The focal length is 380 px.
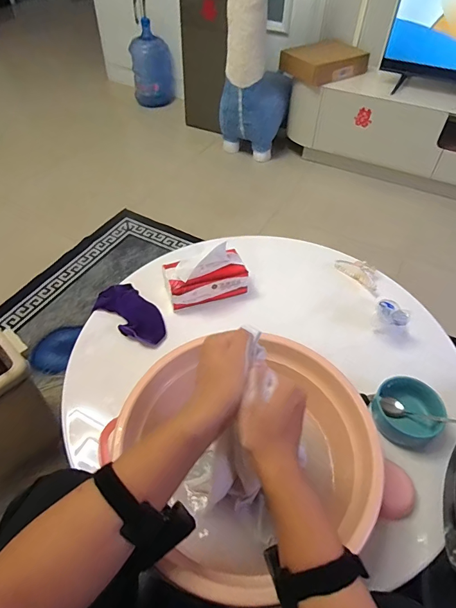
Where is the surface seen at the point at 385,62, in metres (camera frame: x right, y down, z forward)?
(0.749, -1.151, 1.825)

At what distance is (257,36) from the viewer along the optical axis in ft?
5.448

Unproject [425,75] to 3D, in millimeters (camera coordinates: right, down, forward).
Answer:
(952, -1100, 1843)

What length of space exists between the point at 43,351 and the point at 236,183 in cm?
151.5

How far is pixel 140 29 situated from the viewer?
2.380m

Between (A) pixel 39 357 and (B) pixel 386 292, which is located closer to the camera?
(B) pixel 386 292

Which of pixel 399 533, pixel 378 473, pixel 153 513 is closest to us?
pixel 153 513

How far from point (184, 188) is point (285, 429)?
2021 mm

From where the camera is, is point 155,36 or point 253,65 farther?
point 155,36

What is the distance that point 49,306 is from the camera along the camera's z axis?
54.21 inches

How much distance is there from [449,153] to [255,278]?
144.7 cm

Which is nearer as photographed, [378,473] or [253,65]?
[378,473]

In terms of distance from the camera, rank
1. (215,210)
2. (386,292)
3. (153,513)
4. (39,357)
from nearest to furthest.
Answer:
1. (153,513)
2. (386,292)
3. (39,357)
4. (215,210)

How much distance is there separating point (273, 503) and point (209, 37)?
2276 millimetres

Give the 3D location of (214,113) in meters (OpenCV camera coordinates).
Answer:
(-0.082, -1.132, 2.272)

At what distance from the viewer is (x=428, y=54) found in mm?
1698

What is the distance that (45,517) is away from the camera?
1.218 ft

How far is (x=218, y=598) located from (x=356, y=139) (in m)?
1.995

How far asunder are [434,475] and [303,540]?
0.370 meters

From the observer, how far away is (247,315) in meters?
0.874

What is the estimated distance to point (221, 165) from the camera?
2.228m

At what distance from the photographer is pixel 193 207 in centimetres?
211.4

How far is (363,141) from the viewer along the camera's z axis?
190.0 cm
